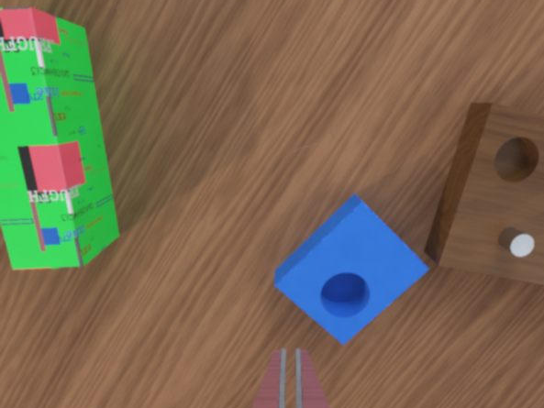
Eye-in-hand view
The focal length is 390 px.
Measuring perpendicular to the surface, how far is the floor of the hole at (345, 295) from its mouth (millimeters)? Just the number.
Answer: 16
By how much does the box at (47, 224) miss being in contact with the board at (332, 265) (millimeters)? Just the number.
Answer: 85
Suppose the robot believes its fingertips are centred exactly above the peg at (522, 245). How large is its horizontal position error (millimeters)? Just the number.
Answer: 117
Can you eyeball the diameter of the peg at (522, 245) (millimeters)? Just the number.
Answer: 11
